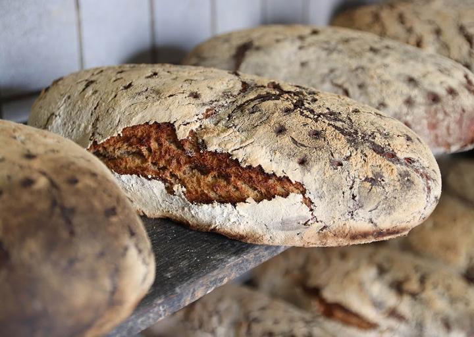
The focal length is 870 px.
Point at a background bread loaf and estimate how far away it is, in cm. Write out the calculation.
Pixel: (246, 153)
Edges: (35, 104), (437, 199)
Span in pixels = √((437 - 35)² + (199 - 104)²) = 413 px
Actual span ≈ 31.0 cm
Distance = focal length · actual span / span in pixels = 870 · 31.0 / 413 = 65.3 cm
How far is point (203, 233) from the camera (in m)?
0.665
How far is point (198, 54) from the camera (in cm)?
87.2
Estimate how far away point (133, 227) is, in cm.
55.4
